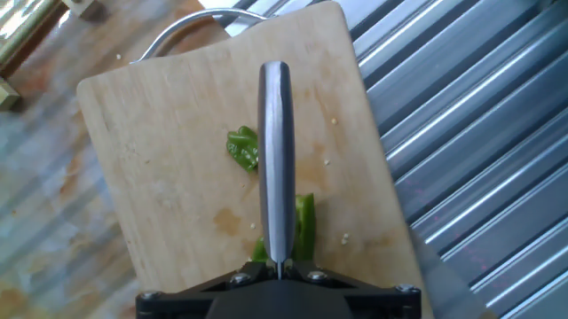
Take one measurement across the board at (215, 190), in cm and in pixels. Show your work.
Real size ≈ 23.2 cm
Endpoints: (119, 220), (379, 142)
Size in pixels = √((379 − 119)² + (220 − 142)²) = 271 px
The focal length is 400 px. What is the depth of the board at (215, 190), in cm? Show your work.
Depth = focal length × real size / size in pixels = 400 × 23.2 / 271 = 34.2 cm
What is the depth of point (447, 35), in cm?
34.5
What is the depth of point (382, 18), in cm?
34.6
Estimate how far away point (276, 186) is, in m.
0.153
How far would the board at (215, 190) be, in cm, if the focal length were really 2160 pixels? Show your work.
Depth = focal length × real size / size in pixels = 2160 × 23.2 / 271 = 184.9 cm
